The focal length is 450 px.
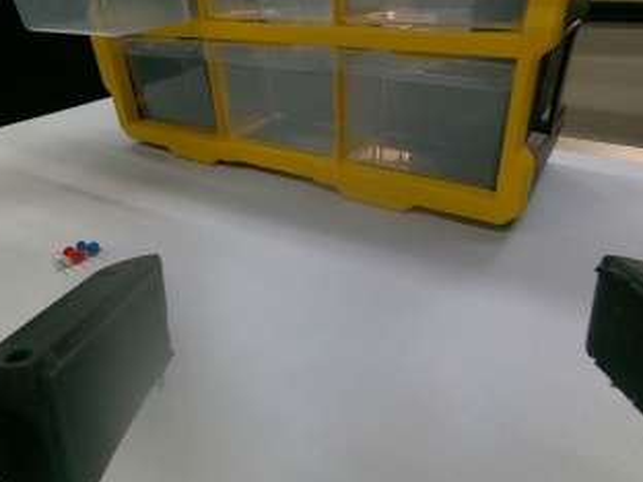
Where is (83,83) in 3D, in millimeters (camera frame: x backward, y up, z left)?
(-925, 322, 485)

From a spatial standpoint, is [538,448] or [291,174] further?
[291,174]

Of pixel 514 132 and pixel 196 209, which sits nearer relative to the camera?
pixel 514 132

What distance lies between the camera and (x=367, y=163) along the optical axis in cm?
33.0

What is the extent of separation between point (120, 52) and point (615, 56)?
694 mm

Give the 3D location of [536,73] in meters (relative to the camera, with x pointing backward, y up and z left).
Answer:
(-0.244, 0.093, -0.120)

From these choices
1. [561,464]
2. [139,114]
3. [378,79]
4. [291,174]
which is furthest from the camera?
[139,114]

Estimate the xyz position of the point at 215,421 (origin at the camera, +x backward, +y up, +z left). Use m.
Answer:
(-0.182, -0.073, 0.043)

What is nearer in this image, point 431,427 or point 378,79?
point 431,427

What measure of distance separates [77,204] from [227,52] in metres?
0.165

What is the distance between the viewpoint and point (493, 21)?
24.1 centimetres

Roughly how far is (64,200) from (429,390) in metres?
0.317

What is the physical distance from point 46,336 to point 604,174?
40.1cm

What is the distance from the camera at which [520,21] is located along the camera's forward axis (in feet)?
0.767

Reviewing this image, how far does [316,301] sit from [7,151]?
16.00 inches

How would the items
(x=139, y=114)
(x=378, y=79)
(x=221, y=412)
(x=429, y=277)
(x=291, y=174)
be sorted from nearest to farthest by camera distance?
(x=221, y=412) → (x=429, y=277) → (x=378, y=79) → (x=291, y=174) → (x=139, y=114)

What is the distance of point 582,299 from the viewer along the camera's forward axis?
231 mm

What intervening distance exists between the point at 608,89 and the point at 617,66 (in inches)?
1.36

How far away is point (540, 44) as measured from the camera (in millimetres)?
225

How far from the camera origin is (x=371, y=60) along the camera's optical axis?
0.282 metres

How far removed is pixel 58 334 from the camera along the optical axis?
2.59 inches

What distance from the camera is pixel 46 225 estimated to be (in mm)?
327

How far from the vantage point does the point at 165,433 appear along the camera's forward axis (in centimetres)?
17.9
